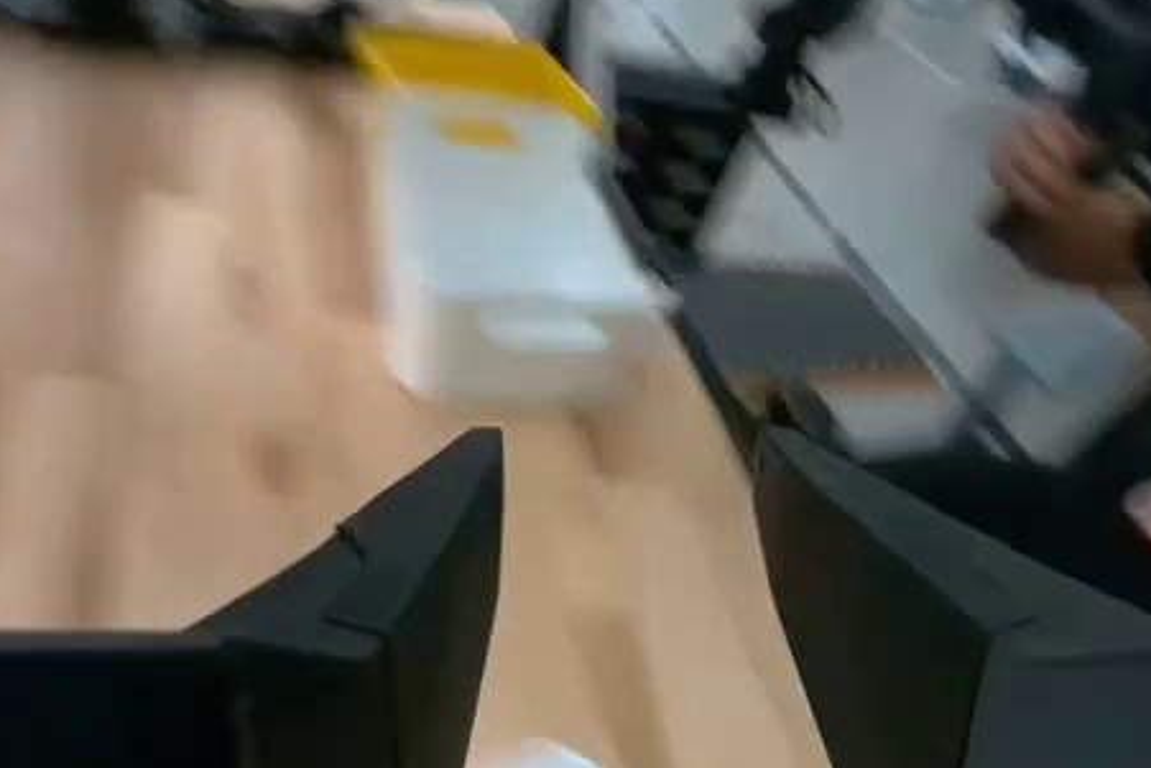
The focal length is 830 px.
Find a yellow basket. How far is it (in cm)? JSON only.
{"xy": [514, 72], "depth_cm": 65.7}
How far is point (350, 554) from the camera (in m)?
0.070
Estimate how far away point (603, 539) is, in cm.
41.8
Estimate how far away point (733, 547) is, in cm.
43.9
